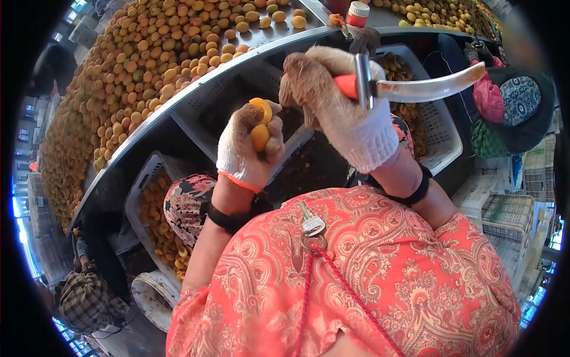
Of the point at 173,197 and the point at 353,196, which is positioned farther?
the point at 173,197

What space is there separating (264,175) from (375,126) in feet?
0.582

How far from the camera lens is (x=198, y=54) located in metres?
0.414

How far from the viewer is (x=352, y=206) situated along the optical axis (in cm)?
19.4

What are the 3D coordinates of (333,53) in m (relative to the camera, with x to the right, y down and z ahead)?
(0.032, -0.092, 0.112)

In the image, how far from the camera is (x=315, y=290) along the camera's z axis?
0.143 metres

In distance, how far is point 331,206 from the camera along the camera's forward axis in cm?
20.9

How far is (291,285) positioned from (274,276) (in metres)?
0.019

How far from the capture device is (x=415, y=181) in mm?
164

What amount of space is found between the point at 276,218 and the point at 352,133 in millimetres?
142

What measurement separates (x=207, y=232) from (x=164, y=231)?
1.665 ft

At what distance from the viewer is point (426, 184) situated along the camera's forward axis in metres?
0.177

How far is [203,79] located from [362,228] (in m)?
0.443

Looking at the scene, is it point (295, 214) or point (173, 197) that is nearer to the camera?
point (295, 214)

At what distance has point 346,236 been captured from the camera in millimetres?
172

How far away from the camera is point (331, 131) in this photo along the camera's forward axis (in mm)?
131

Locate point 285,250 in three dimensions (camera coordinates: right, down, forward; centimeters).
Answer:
(-0.6, 7.7, 17.8)

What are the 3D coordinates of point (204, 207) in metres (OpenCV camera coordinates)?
(-0.128, 0.046, 0.245)

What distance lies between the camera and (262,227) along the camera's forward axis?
209 mm

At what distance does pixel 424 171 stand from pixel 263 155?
21.6cm
